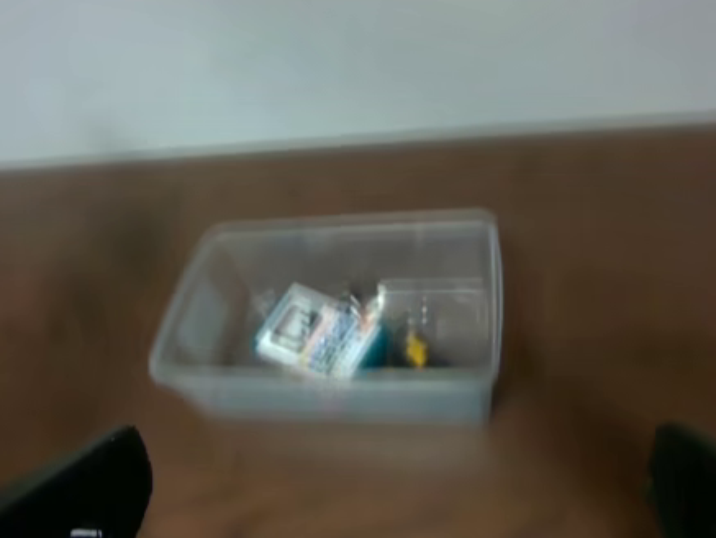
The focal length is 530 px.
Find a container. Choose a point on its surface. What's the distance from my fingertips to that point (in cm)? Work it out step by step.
Where the fingertips would meet: at (387, 467), depth ≈ 9.5 cm
Container: at (420, 256), depth ≈ 58.5 cm
Forward = object depth − fingertip depth = 58.5 − 9.5 = 49.0 cm
Right of the fingertips ≈ 3.5 cm
Down from the fingertips ≈ -5.1 cm
Straight-line distance = √(forward² + right² + down²) = √(49.0² + 3.5² + (-5.1)²) = 49.4 cm
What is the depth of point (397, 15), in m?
0.678
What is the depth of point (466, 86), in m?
0.743
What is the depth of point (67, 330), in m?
0.674
